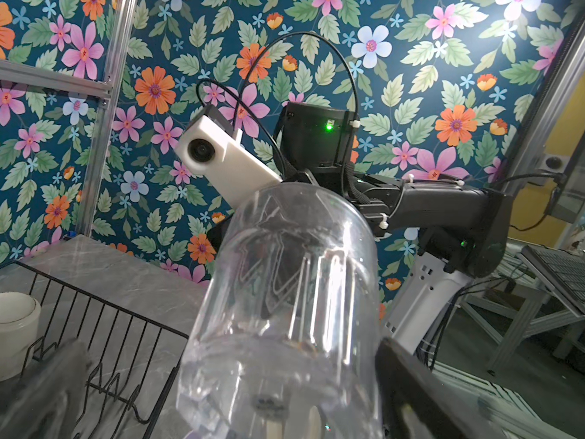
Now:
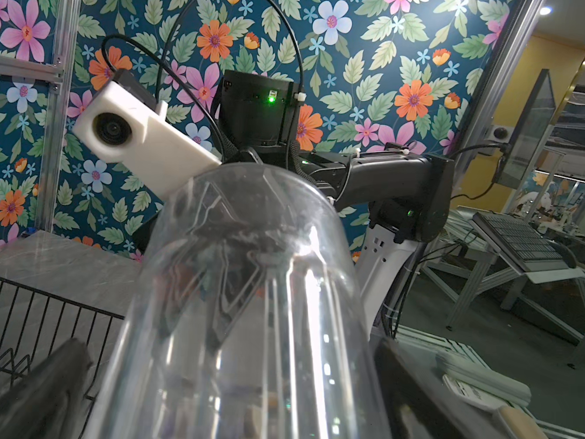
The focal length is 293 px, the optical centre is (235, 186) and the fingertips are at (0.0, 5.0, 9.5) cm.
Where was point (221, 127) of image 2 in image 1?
[283, 151]
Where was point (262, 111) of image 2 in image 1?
[320, 138]
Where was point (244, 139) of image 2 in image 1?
[303, 161]
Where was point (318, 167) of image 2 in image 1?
[372, 186]
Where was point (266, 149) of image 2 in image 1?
[323, 169]
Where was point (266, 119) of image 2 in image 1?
[324, 144]
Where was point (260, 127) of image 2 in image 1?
[318, 151]
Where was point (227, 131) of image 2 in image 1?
[287, 154]
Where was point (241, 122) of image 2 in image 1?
[300, 147]
